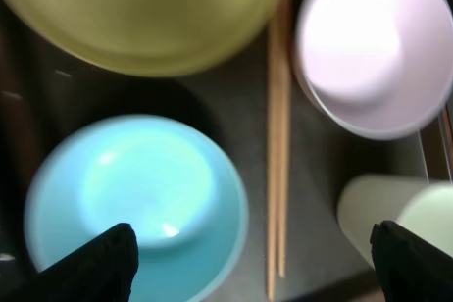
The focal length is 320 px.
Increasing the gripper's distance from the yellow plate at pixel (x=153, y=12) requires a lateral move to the right.
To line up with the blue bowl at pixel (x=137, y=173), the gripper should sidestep left.
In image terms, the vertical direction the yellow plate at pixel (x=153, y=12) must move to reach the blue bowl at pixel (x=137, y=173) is down.
